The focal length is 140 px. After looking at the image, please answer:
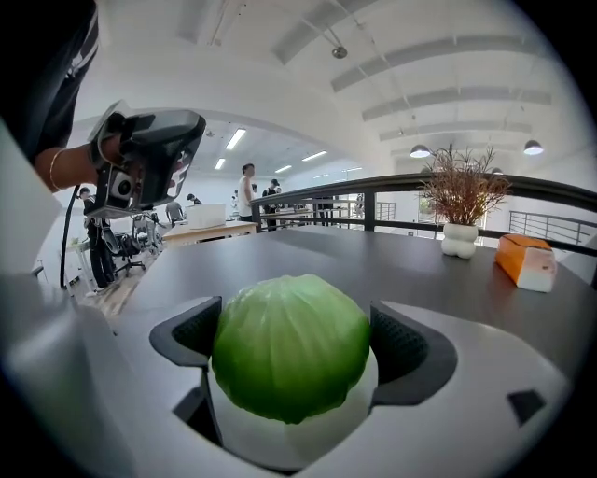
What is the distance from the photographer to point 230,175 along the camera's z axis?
21.098 ft

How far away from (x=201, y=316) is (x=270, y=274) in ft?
0.655

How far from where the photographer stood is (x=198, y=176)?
5470 millimetres

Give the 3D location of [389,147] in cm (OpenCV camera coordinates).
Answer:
(401.9, -381.5, 484.3)

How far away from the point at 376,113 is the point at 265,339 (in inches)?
210.35

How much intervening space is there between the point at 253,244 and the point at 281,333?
46.8 centimetres

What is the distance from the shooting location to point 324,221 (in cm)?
99.3

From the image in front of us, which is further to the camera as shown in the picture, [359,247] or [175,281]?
[359,247]

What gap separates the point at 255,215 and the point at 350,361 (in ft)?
6.404

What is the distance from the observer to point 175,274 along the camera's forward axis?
272 millimetres

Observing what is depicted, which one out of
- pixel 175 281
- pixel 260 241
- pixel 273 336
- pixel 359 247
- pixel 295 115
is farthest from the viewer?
pixel 295 115

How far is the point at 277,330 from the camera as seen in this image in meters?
0.078

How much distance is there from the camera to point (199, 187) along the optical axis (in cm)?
560.8

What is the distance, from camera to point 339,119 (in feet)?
9.289

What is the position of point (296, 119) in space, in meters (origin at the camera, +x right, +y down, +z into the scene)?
(0.001, -2.062, 2.106)

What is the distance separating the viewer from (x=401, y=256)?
0.313 meters

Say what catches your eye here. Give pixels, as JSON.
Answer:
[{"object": "cabbage", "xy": [291, 355]}, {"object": "white dish", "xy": [280, 447]}]

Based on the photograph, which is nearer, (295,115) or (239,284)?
(239,284)
